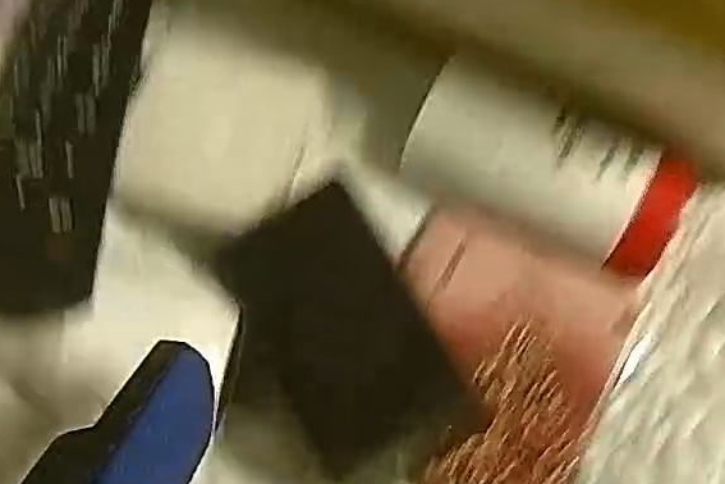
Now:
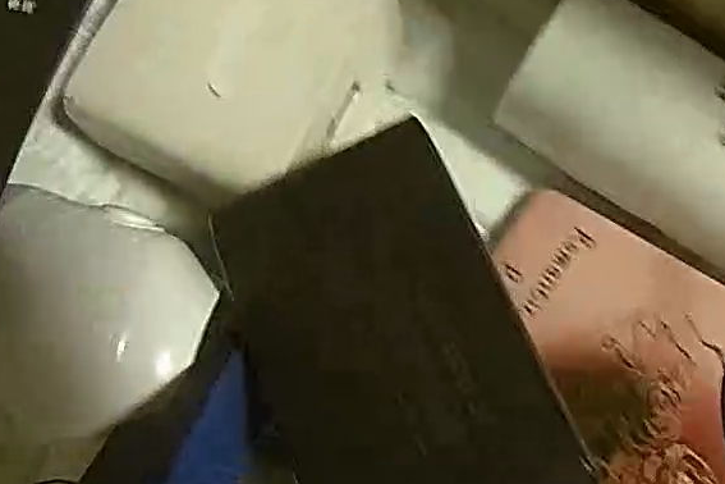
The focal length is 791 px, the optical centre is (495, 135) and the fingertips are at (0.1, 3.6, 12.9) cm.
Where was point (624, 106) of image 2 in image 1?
[488, 145]
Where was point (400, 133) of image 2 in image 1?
[330, 193]
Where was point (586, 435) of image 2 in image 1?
[482, 378]
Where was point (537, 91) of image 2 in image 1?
[427, 141]
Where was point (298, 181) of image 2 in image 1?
[266, 228]
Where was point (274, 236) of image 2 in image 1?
[258, 254]
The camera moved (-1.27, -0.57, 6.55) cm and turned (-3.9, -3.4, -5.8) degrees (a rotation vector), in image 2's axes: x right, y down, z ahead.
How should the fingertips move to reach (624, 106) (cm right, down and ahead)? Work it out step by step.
In image 1: (488, 145)
Lens distortion: small
Without the rotation = (488, 145) rotated by (3.9, 3.4, 5.8) degrees = (537, 93)
Parallax in x = 537 − 624 = -87 px
Pixels from centre = 537 − 495 = 42 px
Depth = (focal length × move right − pixels from centre × move ahead) ÷ parallax = (791 × (-1.27) − 42 × 6.55) ÷ (-87) = (-1004.57 − 275.1) ÷ (-87) = -1279.67 ÷ (-87) = 14.7 cm
Right of the camera = (x − centre x) × depth ÷ focal length = (624 − 495) × 14.7 ÷ 791 = 2.4 cm
Down from the camera = (y − centre y) × depth ÷ focal length = (106 − 135) × 14.7 ÷ 791 = -0.5 cm
From the fingertips = (right, down, depth) − fingertips = (2.4, -0.5, 14.7) − (0.1, 3.6, 12.9) = (2.3, -4.1, 1.8) cm
Is that point where the fingertips would close? no
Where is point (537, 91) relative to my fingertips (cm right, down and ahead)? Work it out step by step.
In image 1: (427, 141)
Lens distortion: small
Without the rotation = (427, 141) rotated by (3.9, 3.4, 5.8) degrees = (476, 83)
Parallax in x = 476 − 537 = -61 px
Pixels from centre = 476 − 495 = -19 px
Depth = (focal length × move right − pixels from centre × move ahead) ÷ parallax = (791 × (-1.27) − (-19) × 6.55) ÷ (-61) = (-1004.57 − (-124.45)) ÷ (-61) = -880.12 ÷ (-61) = 14.4 cm
Right of the camera = (x − centre x) × depth ÷ focal length = (537 − 495) × 14.4 ÷ 791 = 0.8 cm
Down from the camera = (y − centre y) × depth ÷ focal length = (91 − 135) × 14.4 ÷ 791 = -0.8 cm
From the fingertips = (right, down, depth) − fingertips = (0.8, -0.8, 14.4) − (0.1, 3.6, 12.9) = (0.7, -4.4, 1.5) cm
Is that point where the fingertips would close? no
